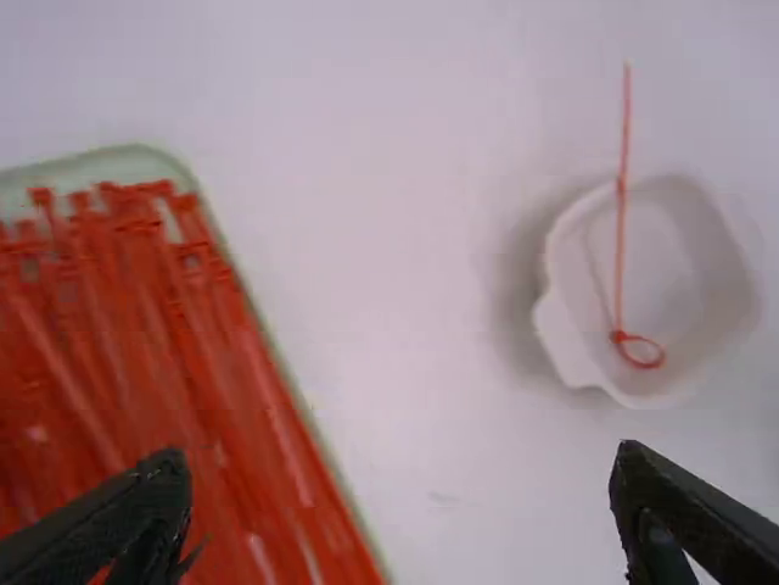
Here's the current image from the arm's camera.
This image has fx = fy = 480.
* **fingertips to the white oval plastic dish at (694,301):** 38cm
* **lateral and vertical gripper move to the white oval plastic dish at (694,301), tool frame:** right: 24cm / down: 10cm
